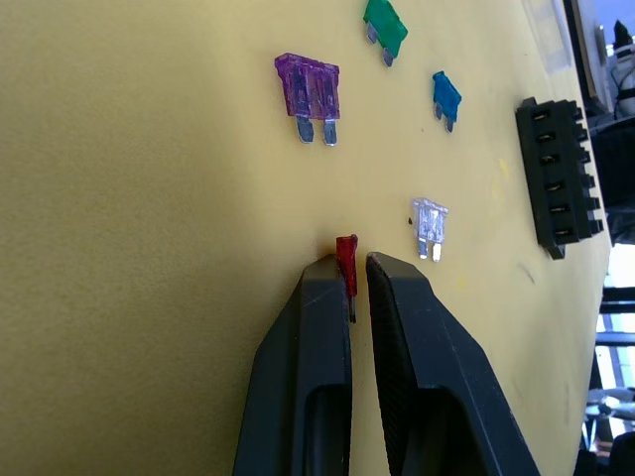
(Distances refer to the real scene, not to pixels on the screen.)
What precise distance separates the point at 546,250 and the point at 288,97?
24.3cm

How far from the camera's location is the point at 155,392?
63 millimetres

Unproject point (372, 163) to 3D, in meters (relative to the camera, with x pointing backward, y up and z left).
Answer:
(-0.112, 0.019, -0.018)

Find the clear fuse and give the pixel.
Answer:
(431, 223)

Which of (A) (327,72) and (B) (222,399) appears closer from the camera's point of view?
(B) (222,399)

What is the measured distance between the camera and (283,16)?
9.5 cm

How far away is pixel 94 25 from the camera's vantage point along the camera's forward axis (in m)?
0.065

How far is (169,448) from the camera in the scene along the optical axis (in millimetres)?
63

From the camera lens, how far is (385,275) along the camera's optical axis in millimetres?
84

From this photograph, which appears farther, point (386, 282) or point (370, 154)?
point (370, 154)

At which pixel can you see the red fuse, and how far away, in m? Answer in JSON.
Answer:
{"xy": [345, 262], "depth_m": 0.094}

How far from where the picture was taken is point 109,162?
6.3 centimetres

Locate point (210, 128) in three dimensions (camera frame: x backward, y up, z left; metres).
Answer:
(-0.077, 0.020, 0.019)

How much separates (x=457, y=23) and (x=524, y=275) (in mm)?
137

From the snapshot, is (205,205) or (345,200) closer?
(205,205)

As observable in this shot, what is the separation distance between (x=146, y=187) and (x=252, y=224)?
22 mm

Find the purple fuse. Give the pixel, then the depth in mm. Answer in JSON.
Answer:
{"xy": [311, 89], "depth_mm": 95}

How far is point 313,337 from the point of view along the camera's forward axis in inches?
2.65

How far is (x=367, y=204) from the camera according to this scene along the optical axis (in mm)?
108
